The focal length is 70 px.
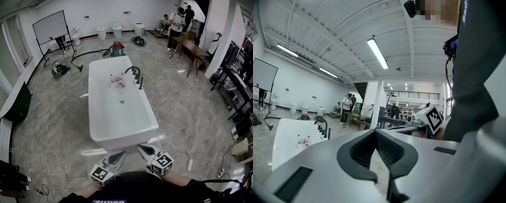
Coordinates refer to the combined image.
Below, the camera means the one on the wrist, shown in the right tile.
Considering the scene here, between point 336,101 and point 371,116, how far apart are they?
11.130ft

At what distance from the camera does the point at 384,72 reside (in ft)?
10.428

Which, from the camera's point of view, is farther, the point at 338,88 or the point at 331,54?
the point at 338,88

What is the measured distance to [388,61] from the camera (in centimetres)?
231.3

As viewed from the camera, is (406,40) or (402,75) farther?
(402,75)

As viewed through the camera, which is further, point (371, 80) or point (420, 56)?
point (371, 80)

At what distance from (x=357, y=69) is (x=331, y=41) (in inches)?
76.42

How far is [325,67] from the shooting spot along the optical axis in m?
3.063

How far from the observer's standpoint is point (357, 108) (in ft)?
16.566

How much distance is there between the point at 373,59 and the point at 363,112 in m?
2.860

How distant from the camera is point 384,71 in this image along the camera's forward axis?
9.963 ft

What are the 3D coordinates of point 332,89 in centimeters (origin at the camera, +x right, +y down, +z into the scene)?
(-367.5, -89.2, 451.5)

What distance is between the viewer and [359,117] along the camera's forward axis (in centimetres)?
252.5

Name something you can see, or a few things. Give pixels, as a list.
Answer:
- tub [288,138]

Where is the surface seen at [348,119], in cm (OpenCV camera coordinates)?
(-184.7, 109.8, 370.8)

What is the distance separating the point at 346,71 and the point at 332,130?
10.466ft

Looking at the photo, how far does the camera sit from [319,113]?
3319 millimetres

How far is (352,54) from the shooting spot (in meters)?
1.970
